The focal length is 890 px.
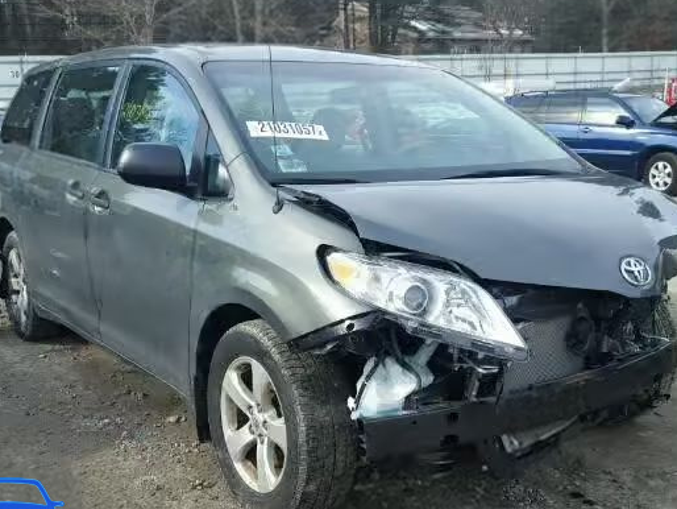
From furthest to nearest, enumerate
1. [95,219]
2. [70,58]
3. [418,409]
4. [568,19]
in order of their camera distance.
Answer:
[568,19] → [70,58] → [95,219] → [418,409]

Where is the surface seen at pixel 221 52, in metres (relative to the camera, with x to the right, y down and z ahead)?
(-0.53, -0.92, 4.05)

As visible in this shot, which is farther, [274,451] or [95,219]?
[95,219]

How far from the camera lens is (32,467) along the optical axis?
3863 millimetres

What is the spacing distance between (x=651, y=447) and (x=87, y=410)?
2759mm

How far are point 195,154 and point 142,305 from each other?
2.39ft

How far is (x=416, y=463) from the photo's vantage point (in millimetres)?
2914

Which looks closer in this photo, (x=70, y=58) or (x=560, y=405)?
(x=560, y=405)

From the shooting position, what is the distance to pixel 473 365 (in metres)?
2.83

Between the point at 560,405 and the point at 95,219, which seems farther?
the point at 95,219

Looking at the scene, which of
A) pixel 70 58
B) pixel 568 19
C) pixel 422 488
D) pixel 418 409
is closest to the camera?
pixel 418 409

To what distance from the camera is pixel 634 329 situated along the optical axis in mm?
3368

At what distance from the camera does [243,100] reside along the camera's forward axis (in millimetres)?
3732

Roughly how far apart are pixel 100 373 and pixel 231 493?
189 centimetres

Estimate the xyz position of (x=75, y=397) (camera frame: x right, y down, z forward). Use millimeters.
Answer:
(-1415, 770, 4764)

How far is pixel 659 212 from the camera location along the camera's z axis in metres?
3.55

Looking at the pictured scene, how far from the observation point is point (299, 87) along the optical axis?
3.94 m

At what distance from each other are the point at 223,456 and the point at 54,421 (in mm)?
1370

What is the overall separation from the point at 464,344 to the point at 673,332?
160 centimetres

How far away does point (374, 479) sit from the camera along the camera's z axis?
364 cm

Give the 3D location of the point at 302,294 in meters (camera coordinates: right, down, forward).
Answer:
(-0.12, 0.13, 2.96)

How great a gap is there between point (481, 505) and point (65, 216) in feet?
8.43

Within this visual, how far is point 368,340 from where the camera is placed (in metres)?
2.87
